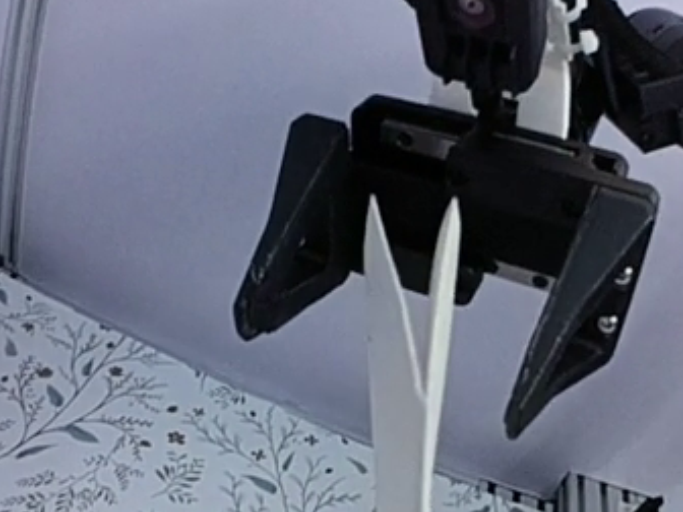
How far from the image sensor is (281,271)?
21.6 centimetres

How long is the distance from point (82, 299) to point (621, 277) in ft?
2.44

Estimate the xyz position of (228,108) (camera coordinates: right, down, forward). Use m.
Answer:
(-0.113, -0.145, 0.671)

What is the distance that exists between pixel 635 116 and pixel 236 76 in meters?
0.46

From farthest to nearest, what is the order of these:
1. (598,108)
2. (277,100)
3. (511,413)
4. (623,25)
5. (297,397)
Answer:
(297,397), (277,100), (598,108), (623,25), (511,413)

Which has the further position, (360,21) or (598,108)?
(360,21)

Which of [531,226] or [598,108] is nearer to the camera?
[531,226]

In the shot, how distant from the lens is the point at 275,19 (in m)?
0.62

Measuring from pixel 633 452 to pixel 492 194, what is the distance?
604 mm

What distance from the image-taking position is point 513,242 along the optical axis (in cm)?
23.9

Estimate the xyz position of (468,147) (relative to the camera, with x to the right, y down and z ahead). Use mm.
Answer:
(42, -36, 225)

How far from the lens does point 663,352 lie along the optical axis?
2.136 ft

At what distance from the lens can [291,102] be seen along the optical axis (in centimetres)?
65.1

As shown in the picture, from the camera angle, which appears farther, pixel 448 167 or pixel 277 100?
pixel 277 100

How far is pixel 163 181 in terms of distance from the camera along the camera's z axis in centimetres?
72.3

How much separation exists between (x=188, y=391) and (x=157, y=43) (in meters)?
0.35

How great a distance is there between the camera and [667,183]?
1.925 ft

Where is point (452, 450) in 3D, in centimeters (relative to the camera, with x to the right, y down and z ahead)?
(12.0, 21.6, 74.1)

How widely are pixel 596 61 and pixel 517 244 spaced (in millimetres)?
106

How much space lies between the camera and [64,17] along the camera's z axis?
2.248 feet

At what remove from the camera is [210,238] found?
2.401ft

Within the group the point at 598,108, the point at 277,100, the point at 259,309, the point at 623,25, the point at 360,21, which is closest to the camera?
the point at 259,309

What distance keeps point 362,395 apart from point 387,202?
507 millimetres
